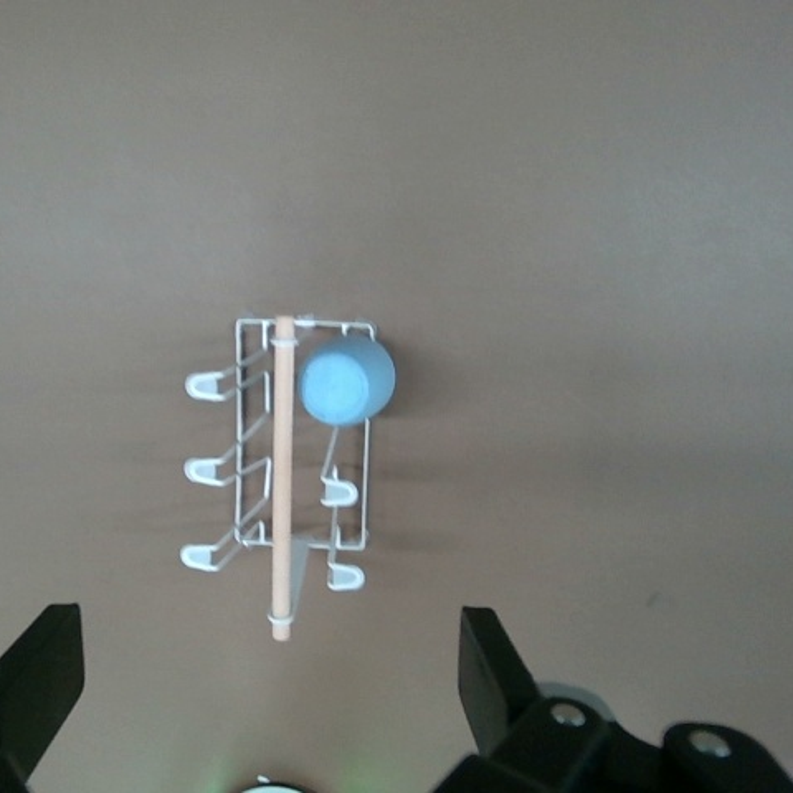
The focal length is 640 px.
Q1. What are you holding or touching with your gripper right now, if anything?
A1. Nothing; the gripper is empty.

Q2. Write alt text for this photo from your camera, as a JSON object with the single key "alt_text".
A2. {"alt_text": "A white wire rack with a wooden rod and a blue cup on it, on a plain brownish-grey surface, with black gripper fingers at the bottom edge"}

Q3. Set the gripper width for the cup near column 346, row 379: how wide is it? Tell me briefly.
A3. Looks like 2.6 inches.

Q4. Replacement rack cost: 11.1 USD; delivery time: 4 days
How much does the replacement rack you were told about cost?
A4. The replacement rack costs 11.1 USD.

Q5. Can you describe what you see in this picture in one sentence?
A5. A white wire rack with light-tipped hooks and a wooden rod holds a blue cup against a plain brownish-grey surface, with black gripper fingers visible at the bottom.

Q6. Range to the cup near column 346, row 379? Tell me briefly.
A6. Approximately 18.5 inches.

